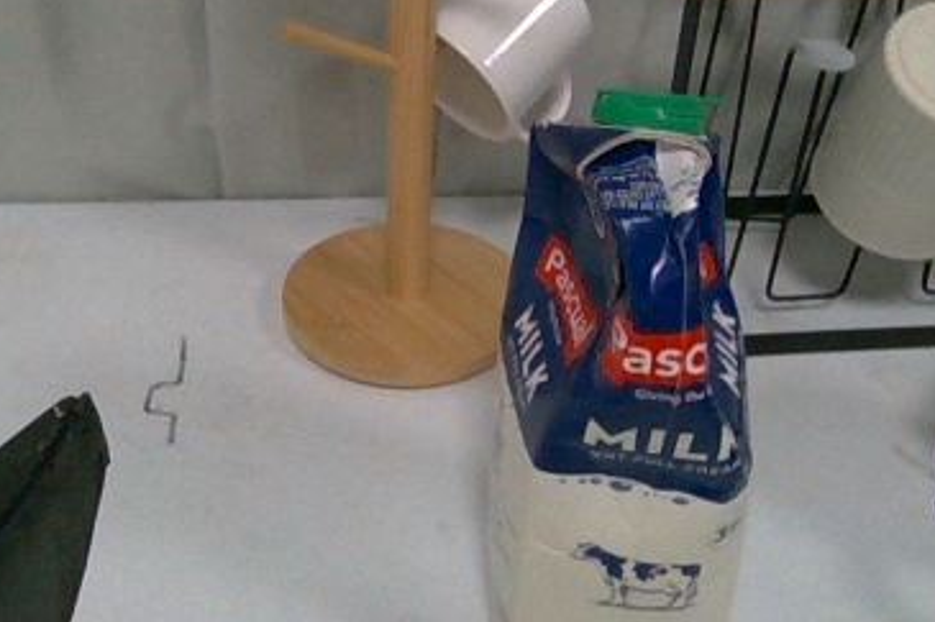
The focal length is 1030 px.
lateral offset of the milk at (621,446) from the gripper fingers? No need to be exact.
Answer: 5cm to the right
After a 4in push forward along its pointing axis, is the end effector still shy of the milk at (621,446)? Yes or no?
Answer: yes
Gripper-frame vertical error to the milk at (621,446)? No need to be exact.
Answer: 13cm down
